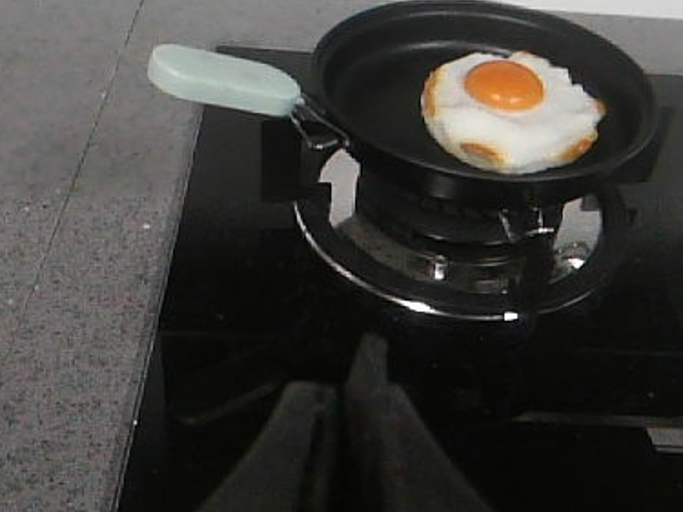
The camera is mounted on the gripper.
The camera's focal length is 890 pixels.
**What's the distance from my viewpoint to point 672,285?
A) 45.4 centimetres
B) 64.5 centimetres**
A

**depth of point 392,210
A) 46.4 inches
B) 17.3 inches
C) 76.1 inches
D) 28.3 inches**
B

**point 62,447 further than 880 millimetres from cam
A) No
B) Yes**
A

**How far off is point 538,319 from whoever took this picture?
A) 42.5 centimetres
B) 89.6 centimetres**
A

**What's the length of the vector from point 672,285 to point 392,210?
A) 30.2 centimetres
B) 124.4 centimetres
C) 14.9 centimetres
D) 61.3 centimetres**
C

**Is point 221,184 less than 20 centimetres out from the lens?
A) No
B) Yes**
A

